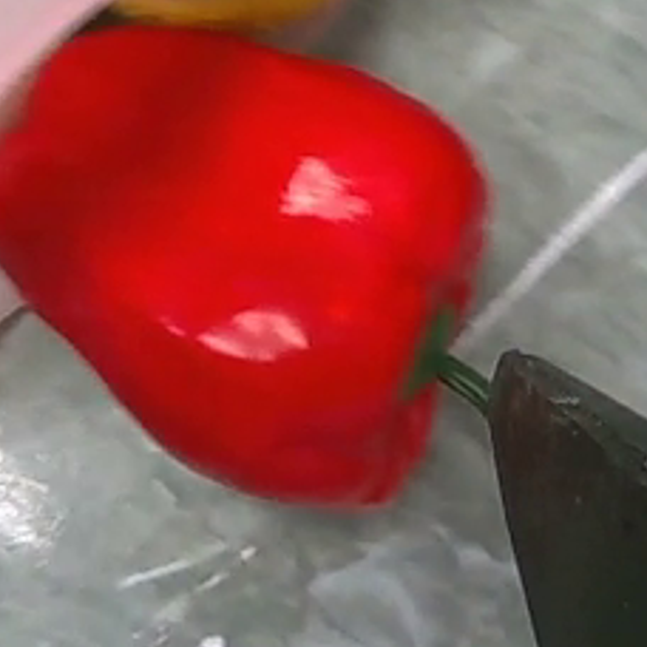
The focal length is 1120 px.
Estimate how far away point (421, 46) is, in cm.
23.6
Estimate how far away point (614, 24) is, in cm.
23.1
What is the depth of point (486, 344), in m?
0.228
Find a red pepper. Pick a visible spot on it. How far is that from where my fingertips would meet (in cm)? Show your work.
Where the fingertips would meet: pixel (169, 380), depth ≈ 14.9 cm
Red pepper: pixel (248, 225), depth ≈ 17.3 cm
Forward = object depth − fingertip depth = 17.3 − 14.9 = 2.4 cm
Right of the fingertips ≈ 1.1 cm
Down from the fingertips ≈ -2.1 cm
Straight-line distance = √(forward² + right² + down²) = √(2.4² + 1.1² + (-2.1)²) = 3.4 cm
